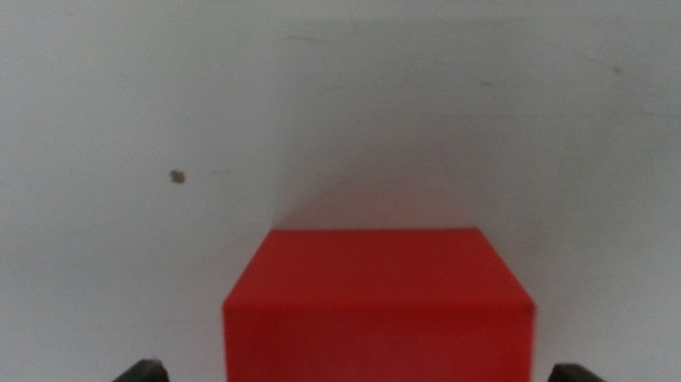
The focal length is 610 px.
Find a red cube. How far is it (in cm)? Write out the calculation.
Position in the image: (377, 358)
Opposite edges: (225, 357), (532, 357)
Apparent span = 532 - 225 = 307 px
Actual span ≈ 5.2 cm
Distance = focal length * actual span / apparent span = 610 * 5.2 / 307 = 10.3 cm
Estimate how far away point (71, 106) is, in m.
0.140
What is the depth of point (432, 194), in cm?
13.9
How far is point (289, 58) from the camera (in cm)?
13.5
